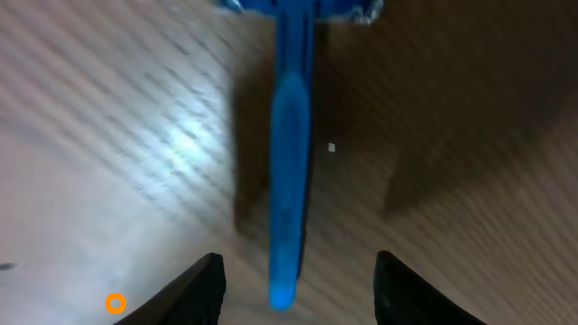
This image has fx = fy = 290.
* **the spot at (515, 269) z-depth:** 120 mm
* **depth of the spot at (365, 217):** 108 mm
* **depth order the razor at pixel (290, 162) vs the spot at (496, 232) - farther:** The spot at (496, 232)
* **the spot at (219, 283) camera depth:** 92 mm
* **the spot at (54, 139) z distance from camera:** 94 mm
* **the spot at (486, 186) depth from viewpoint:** 103 mm
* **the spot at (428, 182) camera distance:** 102 mm
